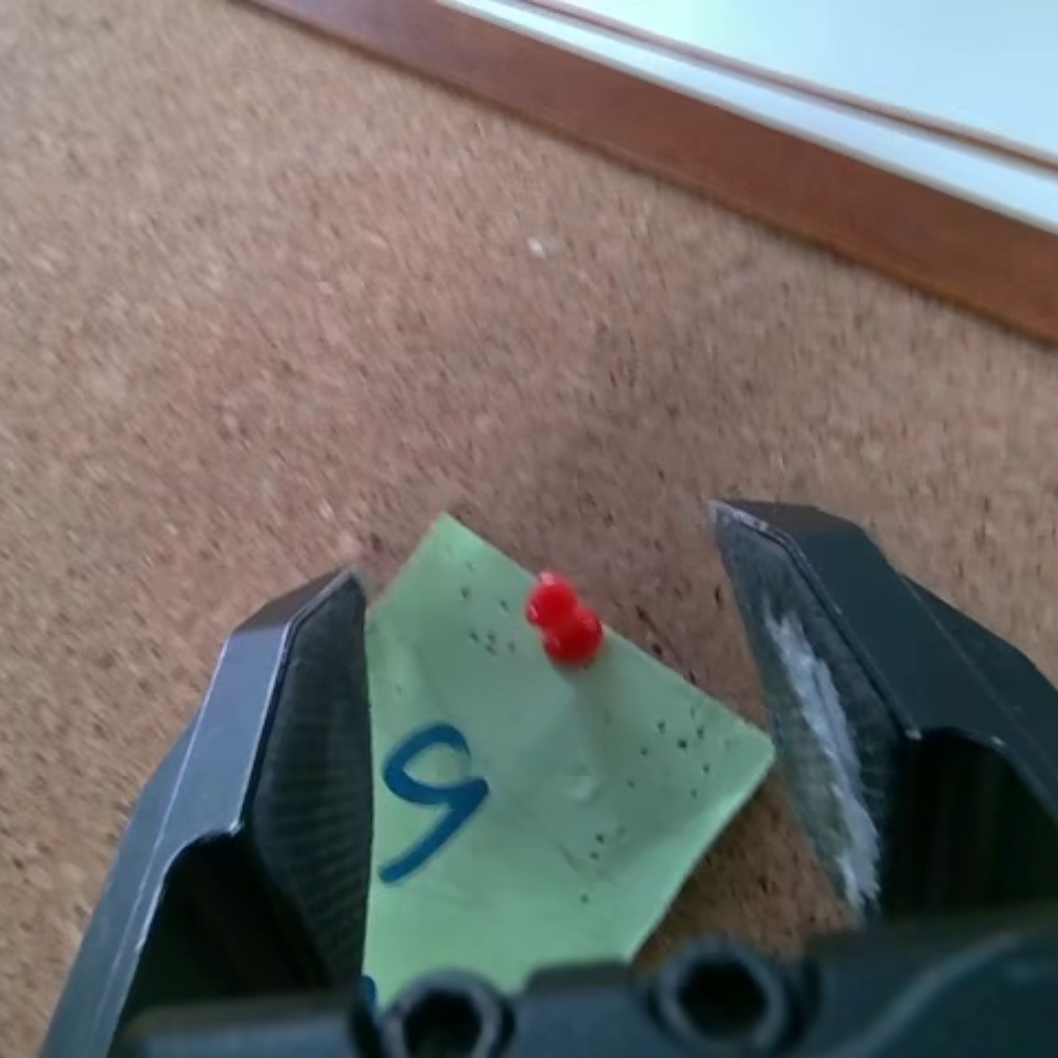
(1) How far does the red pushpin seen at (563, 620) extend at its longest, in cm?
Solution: My estimate is 1.3 cm.
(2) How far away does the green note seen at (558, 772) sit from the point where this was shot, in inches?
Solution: The green note seen at (558, 772) sits about 4.5 in away.
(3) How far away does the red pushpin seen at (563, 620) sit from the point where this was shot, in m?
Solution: Somewhere near 0.114 m.
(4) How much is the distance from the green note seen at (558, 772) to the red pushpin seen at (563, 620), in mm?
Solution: Estimated: 20 mm.
